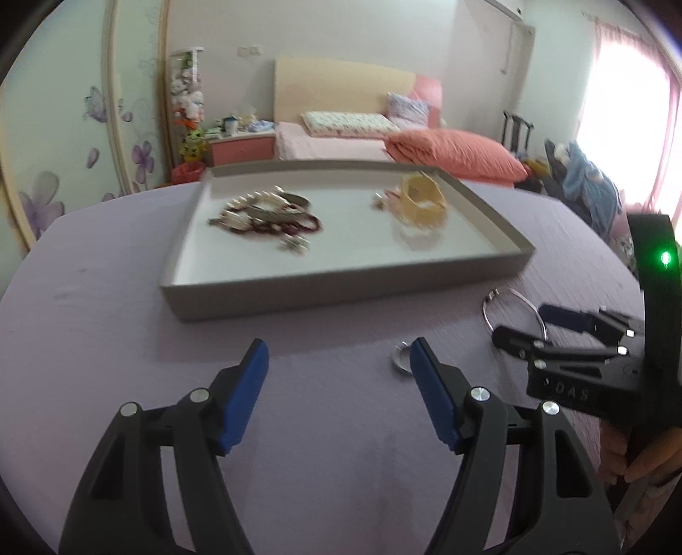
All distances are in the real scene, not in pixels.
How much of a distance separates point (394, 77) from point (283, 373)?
238.1cm

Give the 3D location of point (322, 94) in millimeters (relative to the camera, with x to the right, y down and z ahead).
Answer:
(-136, -1433, 1668)

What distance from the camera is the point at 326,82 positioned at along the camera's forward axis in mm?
1609

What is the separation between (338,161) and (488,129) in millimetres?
3027

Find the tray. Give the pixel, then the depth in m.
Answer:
(341,290), 0.172 m

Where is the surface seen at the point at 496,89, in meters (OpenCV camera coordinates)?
(1.723, -2.090, 1.923)

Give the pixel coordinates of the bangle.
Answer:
(512, 312)

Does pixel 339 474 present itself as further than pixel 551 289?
No

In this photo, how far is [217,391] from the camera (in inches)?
2.98

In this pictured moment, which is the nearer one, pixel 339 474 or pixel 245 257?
pixel 339 474

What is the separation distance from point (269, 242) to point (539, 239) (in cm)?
37.6

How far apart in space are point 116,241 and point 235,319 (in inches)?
7.85

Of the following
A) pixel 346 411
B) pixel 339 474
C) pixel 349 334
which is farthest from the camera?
pixel 349 334

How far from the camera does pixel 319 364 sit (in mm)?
150

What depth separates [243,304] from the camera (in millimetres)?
158

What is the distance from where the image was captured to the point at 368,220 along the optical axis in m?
0.270

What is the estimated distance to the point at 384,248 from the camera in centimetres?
23.7

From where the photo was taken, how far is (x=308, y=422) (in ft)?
0.405

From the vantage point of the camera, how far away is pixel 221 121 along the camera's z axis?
1581mm
